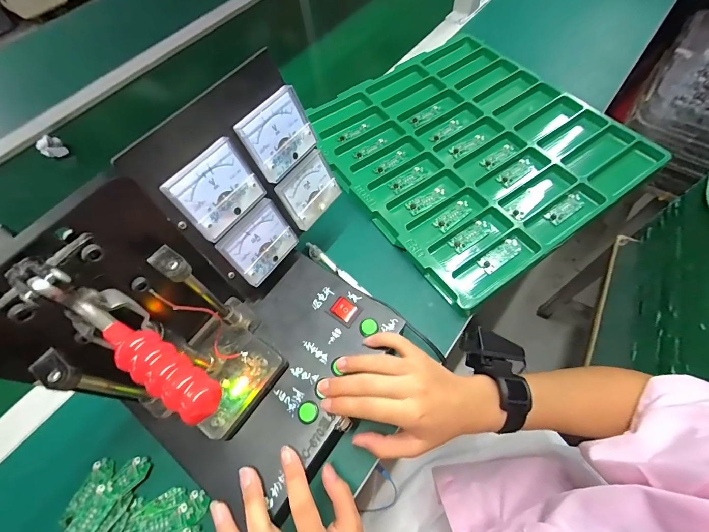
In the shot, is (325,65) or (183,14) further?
(325,65)

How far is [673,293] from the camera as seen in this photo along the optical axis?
0.562 m

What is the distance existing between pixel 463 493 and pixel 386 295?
9.64 inches

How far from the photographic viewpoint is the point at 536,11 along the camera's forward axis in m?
0.925

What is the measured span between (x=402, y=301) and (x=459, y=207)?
153mm

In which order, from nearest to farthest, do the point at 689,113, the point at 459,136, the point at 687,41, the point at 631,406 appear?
the point at 631,406 < the point at 459,136 < the point at 689,113 < the point at 687,41

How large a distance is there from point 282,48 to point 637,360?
1.374 metres

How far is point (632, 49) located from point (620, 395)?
0.671 metres

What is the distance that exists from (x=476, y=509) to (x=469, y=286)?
0.816 feet

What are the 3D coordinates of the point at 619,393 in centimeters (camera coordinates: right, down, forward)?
(26.1, 12.5, 33.0)

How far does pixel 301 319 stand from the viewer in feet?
1.102

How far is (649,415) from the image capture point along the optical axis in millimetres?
291

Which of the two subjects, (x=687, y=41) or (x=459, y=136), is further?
(x=687, y=41)

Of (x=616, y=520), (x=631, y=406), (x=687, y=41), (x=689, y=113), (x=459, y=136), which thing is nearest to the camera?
(x=616, y=520)

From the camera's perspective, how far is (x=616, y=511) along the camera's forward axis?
0.793 feet

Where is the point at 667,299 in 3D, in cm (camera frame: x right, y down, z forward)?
(53.5, 5.7, 57.4)

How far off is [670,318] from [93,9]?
1.282m

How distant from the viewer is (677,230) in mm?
618

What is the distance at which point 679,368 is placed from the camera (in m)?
0.506

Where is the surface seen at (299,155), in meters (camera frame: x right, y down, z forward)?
(-0.052, -0.105, 0.317)

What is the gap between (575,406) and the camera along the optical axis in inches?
13.16

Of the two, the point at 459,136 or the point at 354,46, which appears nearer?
the point at 459,136

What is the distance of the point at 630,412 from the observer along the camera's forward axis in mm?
318
